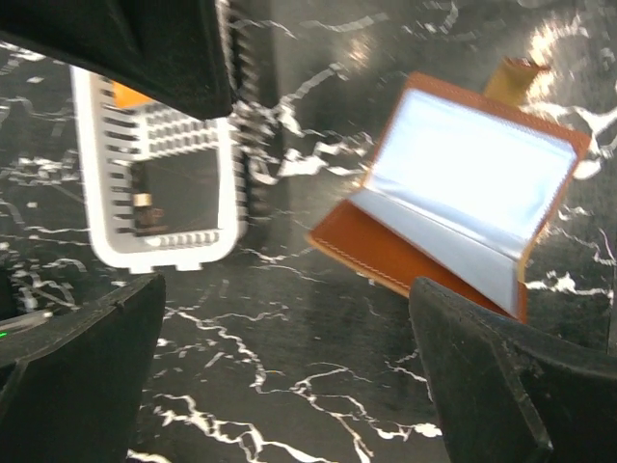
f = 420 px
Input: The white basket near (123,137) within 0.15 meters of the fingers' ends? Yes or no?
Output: no
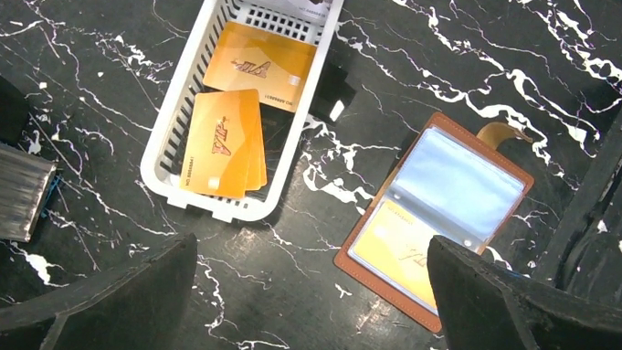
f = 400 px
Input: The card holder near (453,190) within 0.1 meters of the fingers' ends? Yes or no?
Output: no
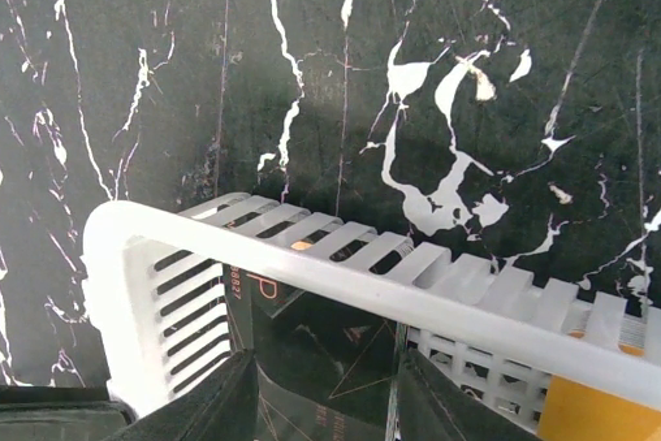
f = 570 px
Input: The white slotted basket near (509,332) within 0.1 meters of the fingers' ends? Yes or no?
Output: yes
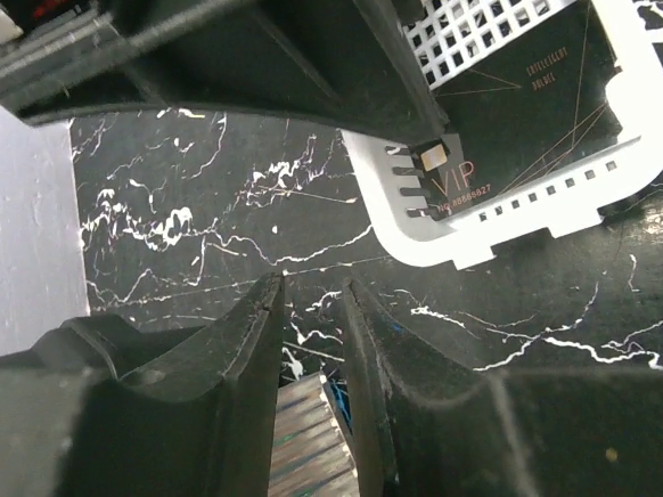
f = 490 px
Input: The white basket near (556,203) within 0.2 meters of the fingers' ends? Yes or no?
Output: yes
